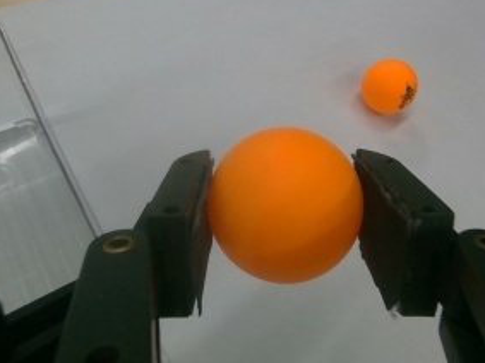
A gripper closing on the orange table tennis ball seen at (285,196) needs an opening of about 3.5 cm.
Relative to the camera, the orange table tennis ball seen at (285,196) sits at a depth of 7.1 cm.
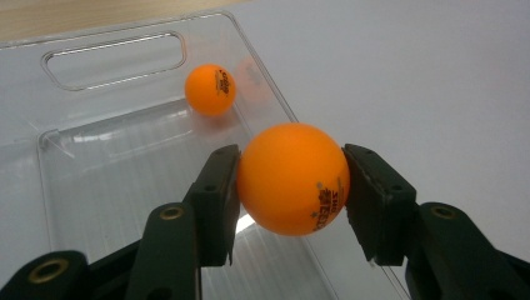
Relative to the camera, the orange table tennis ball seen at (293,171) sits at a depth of 6.9 cm.
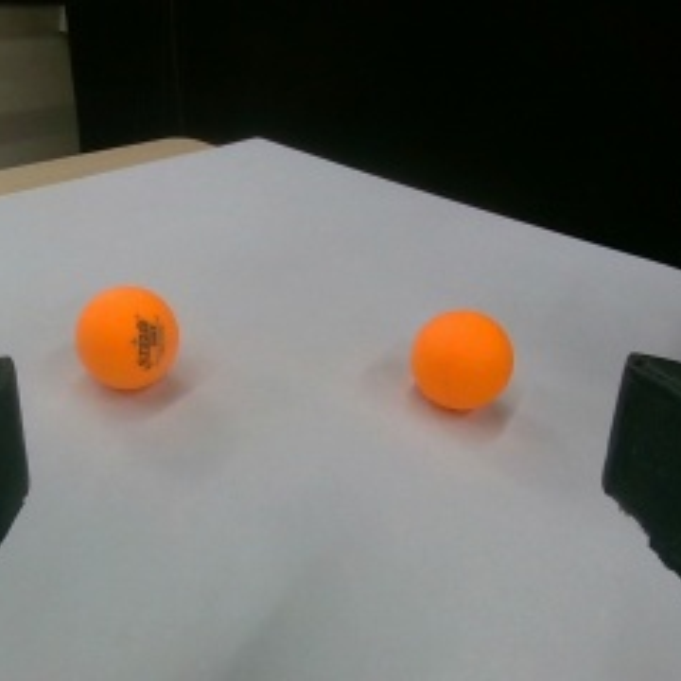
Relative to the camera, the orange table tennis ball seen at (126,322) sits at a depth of 22.6 cm.
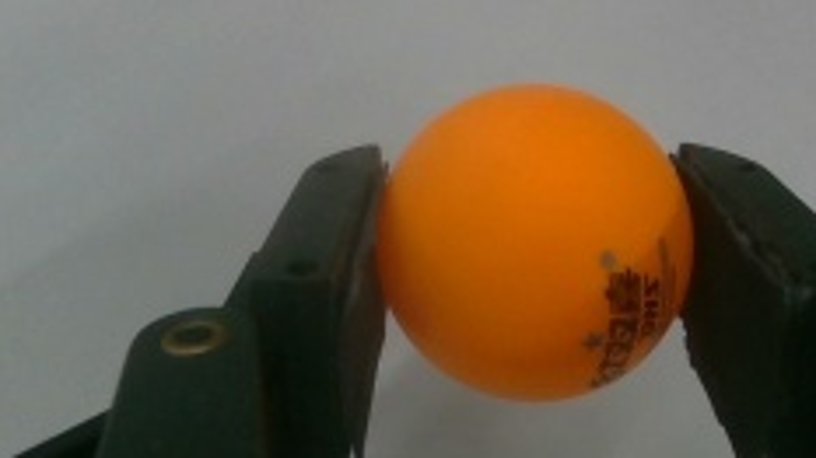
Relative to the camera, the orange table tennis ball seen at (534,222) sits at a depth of 6.9 cm.
